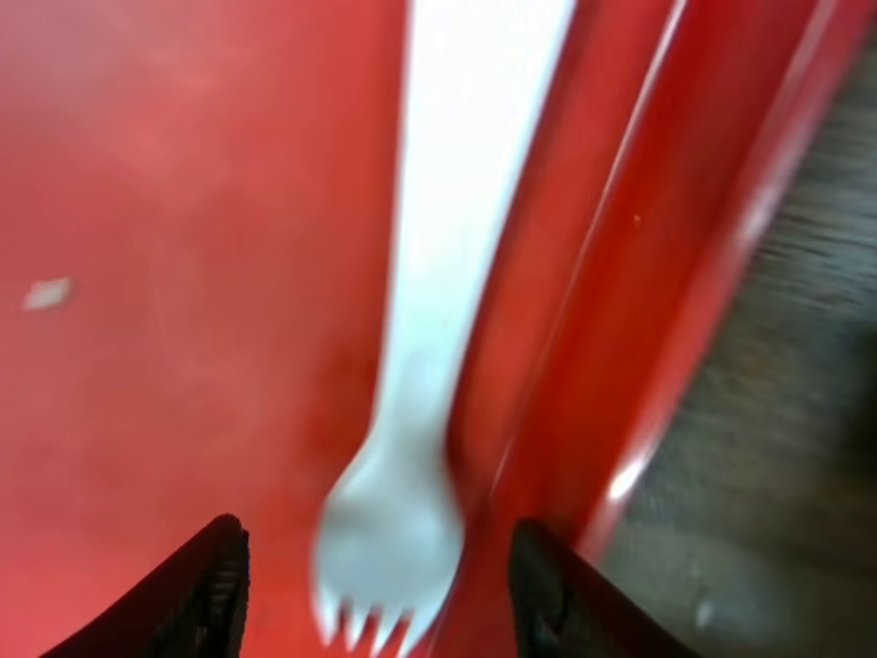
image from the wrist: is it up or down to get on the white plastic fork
up
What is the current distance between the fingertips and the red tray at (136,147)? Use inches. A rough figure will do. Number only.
3
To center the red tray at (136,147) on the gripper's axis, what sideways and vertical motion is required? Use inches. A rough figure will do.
2 left, then 2 up
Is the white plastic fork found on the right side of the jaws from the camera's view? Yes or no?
yes
